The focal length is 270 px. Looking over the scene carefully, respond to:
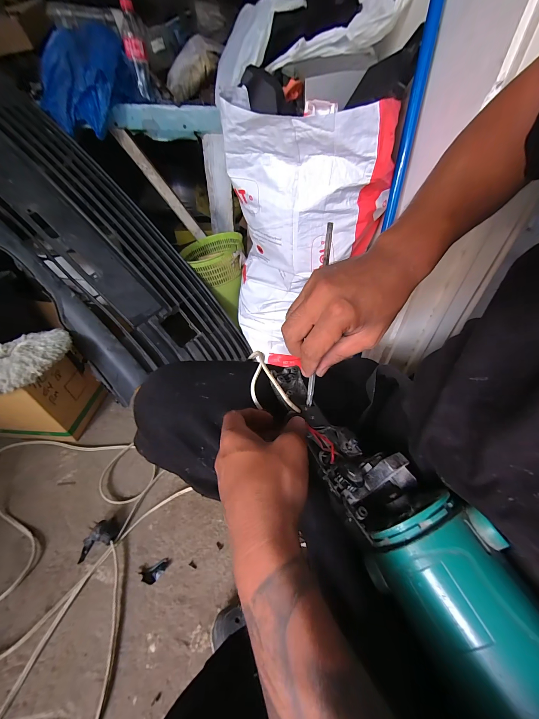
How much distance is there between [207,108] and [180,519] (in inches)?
40.89

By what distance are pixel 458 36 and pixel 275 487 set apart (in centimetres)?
65.4

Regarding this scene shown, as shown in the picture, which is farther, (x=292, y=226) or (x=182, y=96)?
(x=182, y=96)

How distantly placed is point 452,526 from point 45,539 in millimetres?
730

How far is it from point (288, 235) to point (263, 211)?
70 mm

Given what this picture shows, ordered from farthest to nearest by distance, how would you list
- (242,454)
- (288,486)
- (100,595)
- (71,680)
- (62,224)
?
(62,224) → (100,595) → (71,680) → (242,454) → (288,486)

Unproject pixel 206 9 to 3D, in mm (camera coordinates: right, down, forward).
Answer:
(-169, -933, 707)

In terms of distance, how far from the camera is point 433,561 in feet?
0.566

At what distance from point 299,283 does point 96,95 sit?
71.2 centimetres

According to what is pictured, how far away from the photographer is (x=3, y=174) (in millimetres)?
586

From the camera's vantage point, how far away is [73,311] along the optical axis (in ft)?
2.030

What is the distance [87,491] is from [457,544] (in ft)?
2.355

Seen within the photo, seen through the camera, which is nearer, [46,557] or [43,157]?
[46,557]

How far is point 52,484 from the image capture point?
61.8 centimetres

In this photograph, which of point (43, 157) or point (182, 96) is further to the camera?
point (182, 96)

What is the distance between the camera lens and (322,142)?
0.428 m

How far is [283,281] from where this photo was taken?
668 millimetres

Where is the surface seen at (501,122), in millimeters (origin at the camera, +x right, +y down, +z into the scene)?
(205, -209, 235)

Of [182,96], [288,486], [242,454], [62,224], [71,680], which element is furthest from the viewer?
[182,96]

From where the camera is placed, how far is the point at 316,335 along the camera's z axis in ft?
0.731

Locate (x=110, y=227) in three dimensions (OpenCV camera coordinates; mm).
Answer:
(-422, -349, 703)

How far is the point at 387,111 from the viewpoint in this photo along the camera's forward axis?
408 millimetres

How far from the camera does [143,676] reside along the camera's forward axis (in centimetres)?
41.9
